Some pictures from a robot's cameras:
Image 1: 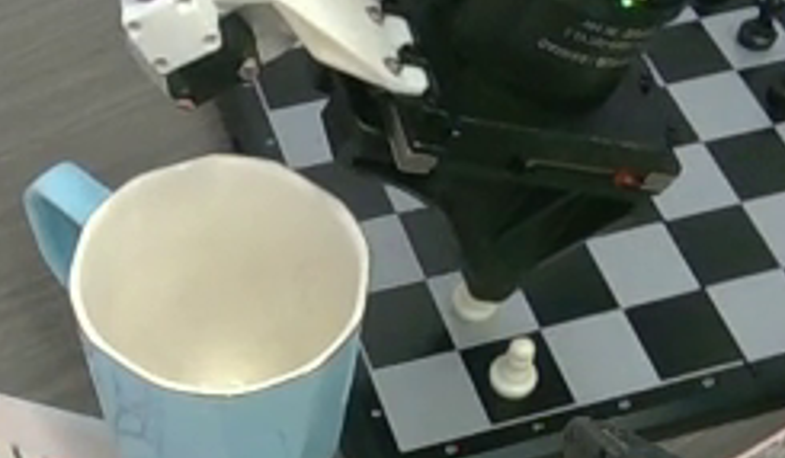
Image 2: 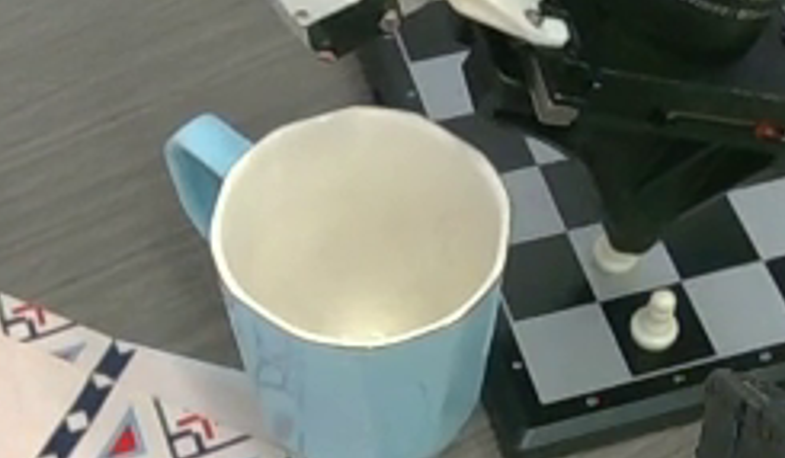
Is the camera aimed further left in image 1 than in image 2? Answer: No
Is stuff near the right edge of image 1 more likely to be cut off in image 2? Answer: Yes
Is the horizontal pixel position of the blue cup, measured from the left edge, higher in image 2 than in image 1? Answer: Yes
